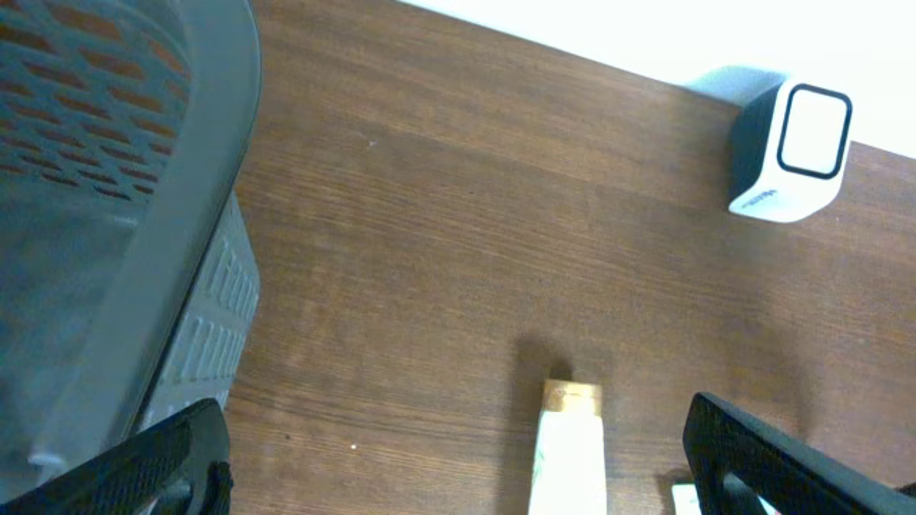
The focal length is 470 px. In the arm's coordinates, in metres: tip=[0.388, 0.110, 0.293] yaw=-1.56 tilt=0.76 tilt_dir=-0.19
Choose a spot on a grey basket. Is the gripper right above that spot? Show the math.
Grey basket: pixel (132, 72)
Where the gripper would land: (388, 400)
Offset right in the image ≈ -0.129 m
Offset up in the image ≈ 0.140 m
Image right, in the arm's axes = (cos(yaw), sin(yaw)) = (cos(-1.56), sin(-1.56)) = (0.011, -1.000)
Image up, in the arm's axes = (-sin(yaw), cos(yaw)) = (1.000, 0.011)
Move = offset right × image right + offset up × image up = -0.129 × (0.011, -1.000) + 0.140 × (1.000, 0.011) = (0.139, 0.131) m
New position = tip + move = (0.388, 0.110) + (0.139, 0.131) = (0.527, 0.241) m
Distance to move = √(0.139² + 0.131²) = 0.191 m
Lined up (within 0.02 m)? 0.191 ≥ 0.02, so no
